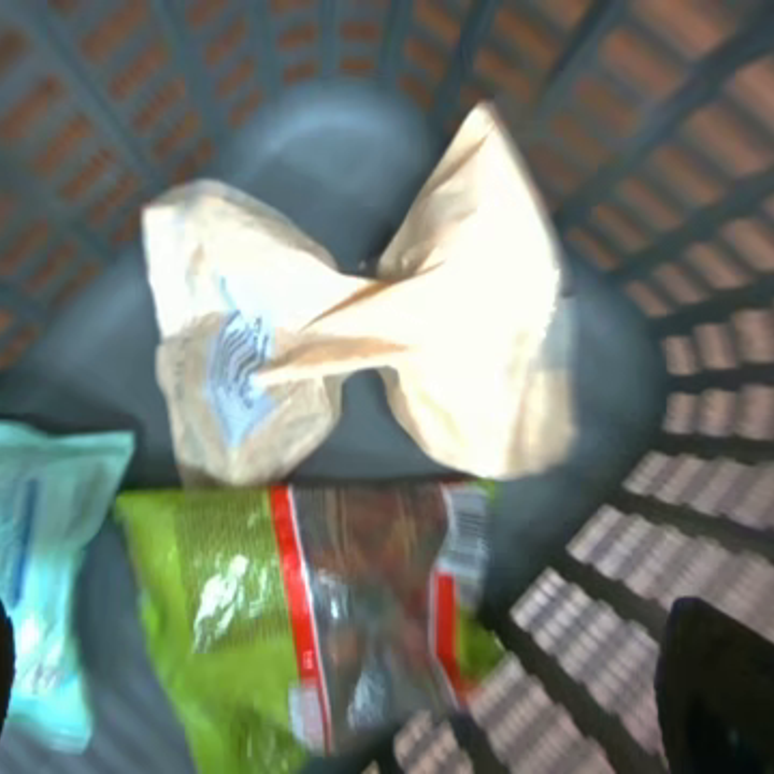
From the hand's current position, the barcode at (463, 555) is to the right.
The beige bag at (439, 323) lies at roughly 26.5 centimeters from the camera.
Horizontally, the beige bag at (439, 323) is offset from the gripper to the right.
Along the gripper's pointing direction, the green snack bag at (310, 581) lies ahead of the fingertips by 14.5 centimeters.
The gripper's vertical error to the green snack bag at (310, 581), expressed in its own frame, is 11.9 centimeters down.
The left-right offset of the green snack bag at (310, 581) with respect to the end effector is 0.5 centimeters left.
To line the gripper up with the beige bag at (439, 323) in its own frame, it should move 4.4 centimeters right and 2.2 centimeters down.
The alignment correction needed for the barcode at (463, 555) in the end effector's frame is 5.8 centimeters right and 11.5 centimeters down.
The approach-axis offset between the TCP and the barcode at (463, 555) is 15.6 centimeters.
